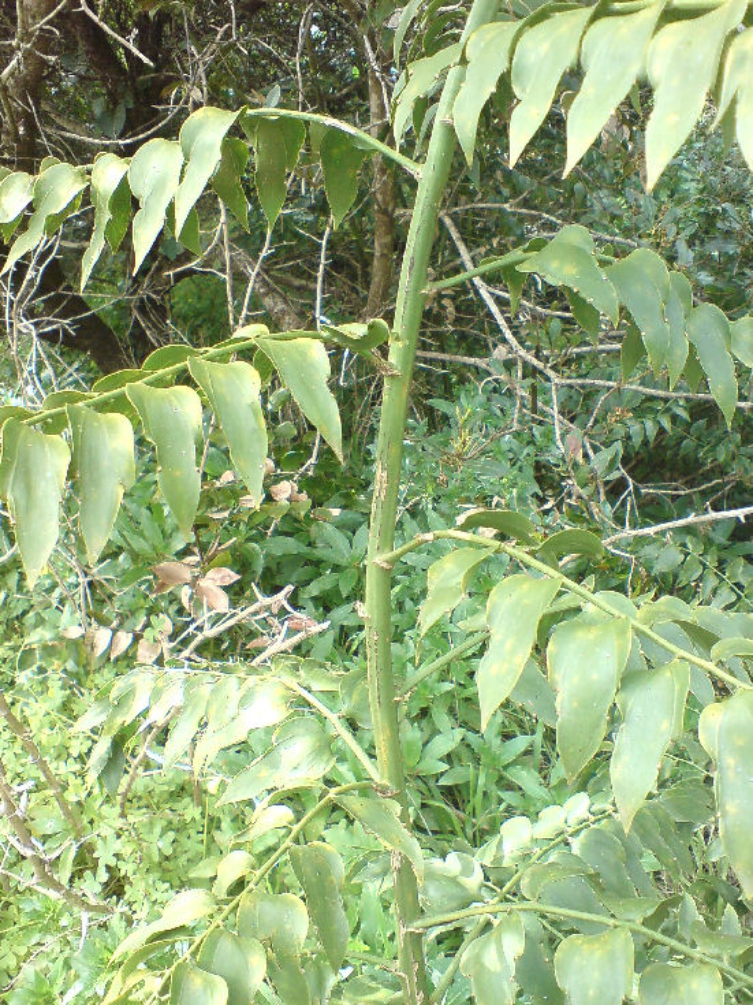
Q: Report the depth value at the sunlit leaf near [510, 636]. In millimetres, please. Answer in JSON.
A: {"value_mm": 430}
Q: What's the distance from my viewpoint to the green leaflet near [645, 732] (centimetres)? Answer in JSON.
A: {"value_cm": 42.1}
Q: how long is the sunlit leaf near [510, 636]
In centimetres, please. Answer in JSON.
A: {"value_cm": 5.1}
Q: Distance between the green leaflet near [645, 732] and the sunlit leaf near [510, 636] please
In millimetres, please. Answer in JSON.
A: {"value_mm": 51}
